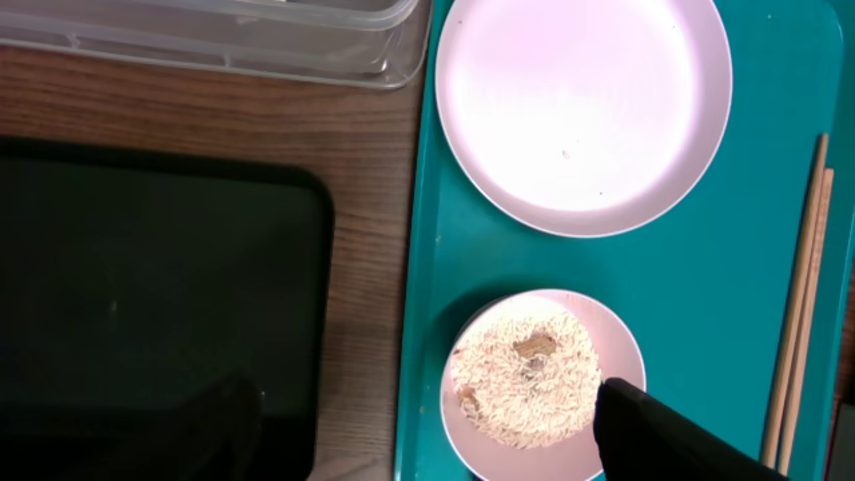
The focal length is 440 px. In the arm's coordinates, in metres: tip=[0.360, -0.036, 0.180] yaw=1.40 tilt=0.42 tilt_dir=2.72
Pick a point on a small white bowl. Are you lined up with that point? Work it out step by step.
Small white bowl: pixel (565, 461)
Going straight down, the gripper lands at: (395, 280)
Gap right in the picture ≈ 0.103 m
Gap up in the picture ≈ -0.107 m
Picture right, in the arm's axes = (cos(yaw), sin(yaw)) = (cos(1.40), sin(1.40)) = (0.170, 0.985)
Picture up, in the arm's axes = (-sin(yaw), cos(yaw)) = (-0.985, 0.170)
Move = gap right × picture right + gap up × picture up = 0.103 × (0.170, 0.985) + (-0.107) × (-0.985, 0.170) = (0.123, 0.083) m
Goal = tip + move = (0.360, -0.036) + (0.123, 0.083) = (0.483, 0.047) m
Distance to move = √(0.123² + 0.083²) = 0.148 m
Lined up (within 0.02 m)? 0.148 ≥ 0.02, so no
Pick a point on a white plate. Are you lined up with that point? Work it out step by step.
White plate: pixel (585, 82)
Going straight down, the gripper lands at: (395, 280)
Gap right in the picture ≈ 0.121 m
Gap up in the picture ≈ 0.128 m
Picture right, in the arm's axes = (cos(yaw), sin(yaw)) = (cos(1.40), sin(1.40)) = (0.170, 0.985)
Picture up, in the arm's axes = (-sin(yaw), cos(yaw)) = (-0.985, 0.170)
Move = gap right × picture right + gap up × picture up = 0.121 × (0.170, 0.985) + 0.128 × (-0.985, 0.170) = (-0.106, 0.141) m
Goal = tip + move = (0.360, -0.036) + (-0.106, 0.141) = (0.254, 0.105) m
Distance to move = √((-0.106)² + 0.141²) = 0.176 m
Lined up (within 0.02 m)? 0.176 ≥ 0.02, so no
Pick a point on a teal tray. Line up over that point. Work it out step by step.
Teal tray: pixel (690, 274)
Going straight down, the gripper lands at: (395, 280)
Gap right in the picture ≈ 0.201 m
Gap up in the picture ≈ 0.003 m
Picture right, in the arm's axes = (cos(yaw), sin(yaw)) = (cos(1.40), sin(1.40)) = (0.170, 0.985)
Picture up, in the arm's axes = (-sin(yaw), cos(yaw)) = (-0.985, 0.170)
Move = gap right × picture right + gap up × picture up = 0.201 × (0.170, 0.985) + 0.003 × (-0.985, 0.170) = (0.031, 0.198) m
Goal = tip + move = (0.360, -0.036) + (0.031, 0.198) = (0.391, 0.162) m
Distance to move = √(0.031² + 0.198²) = 0.200 m
Lined up already (within 0.02 m)? 0.200 ≥ 0.02, so no
